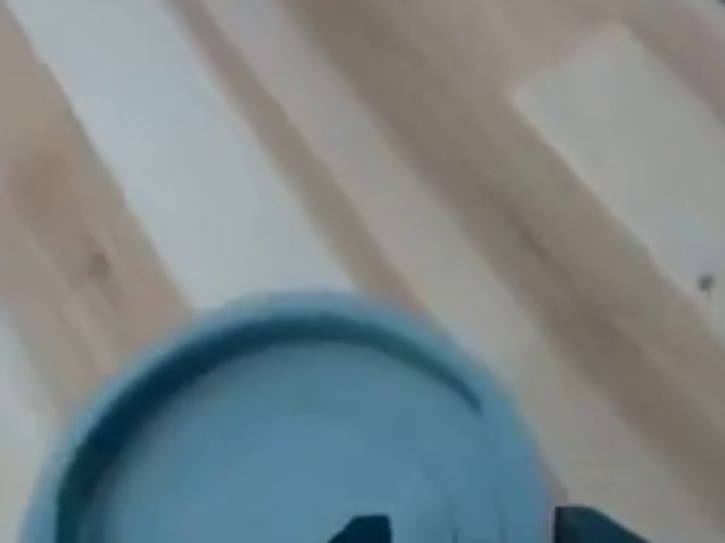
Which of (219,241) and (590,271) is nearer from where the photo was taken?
(590,271)

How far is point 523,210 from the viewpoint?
216 millimetres

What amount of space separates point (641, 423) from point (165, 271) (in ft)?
0.369

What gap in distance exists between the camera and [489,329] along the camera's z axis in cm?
20.5

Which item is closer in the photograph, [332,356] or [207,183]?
[332,356]

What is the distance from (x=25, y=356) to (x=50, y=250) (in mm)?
28

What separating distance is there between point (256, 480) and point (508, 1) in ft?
0.528

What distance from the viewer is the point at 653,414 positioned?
7.43 inches

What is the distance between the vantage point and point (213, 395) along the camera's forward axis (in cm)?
12.0

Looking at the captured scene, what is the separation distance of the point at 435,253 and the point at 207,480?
0.109 metres

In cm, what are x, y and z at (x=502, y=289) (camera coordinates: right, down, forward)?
(3.0, 0.4, 20.9)

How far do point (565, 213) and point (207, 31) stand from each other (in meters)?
0.108

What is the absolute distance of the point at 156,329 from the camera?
224 mm

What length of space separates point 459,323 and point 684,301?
46 millimetres

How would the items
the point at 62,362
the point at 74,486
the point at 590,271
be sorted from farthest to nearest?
the point at 62,362 → the point at 590,271 → the point at 74,486

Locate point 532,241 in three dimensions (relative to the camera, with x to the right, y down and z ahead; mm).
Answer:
(36, -6, 212)

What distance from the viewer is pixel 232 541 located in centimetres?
11.4

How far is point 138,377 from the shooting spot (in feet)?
0.385

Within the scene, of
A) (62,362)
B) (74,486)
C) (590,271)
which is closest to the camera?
(74,486)

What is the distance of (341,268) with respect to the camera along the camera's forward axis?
220 millimetres

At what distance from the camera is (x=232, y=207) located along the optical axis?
0.769 feet

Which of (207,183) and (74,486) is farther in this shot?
(207,183)

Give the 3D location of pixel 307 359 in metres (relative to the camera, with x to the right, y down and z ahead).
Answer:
(-0.007, 0.011, 0.120)
